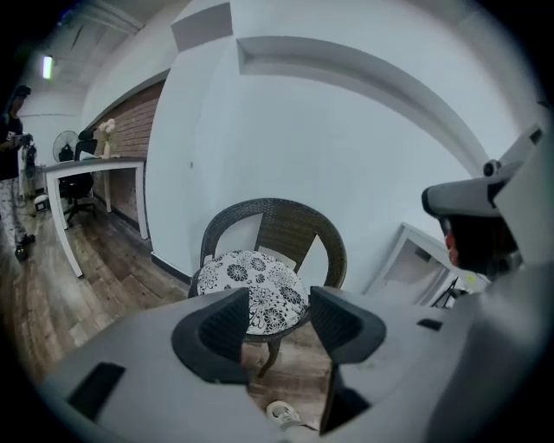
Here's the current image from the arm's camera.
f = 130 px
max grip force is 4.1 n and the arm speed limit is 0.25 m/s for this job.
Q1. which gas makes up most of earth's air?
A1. nitrogen

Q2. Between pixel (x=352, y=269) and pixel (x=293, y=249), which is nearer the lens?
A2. Pixel (x=293, y=249)

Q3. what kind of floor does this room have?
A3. it has a brown wood-look floor.

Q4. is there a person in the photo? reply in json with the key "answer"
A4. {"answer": "yes"}

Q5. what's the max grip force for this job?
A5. the max grip force is 4.1 n.

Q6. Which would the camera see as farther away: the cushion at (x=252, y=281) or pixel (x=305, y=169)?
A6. Pixel (x=305, y=169)

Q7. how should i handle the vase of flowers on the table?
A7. gently, keeping it upright

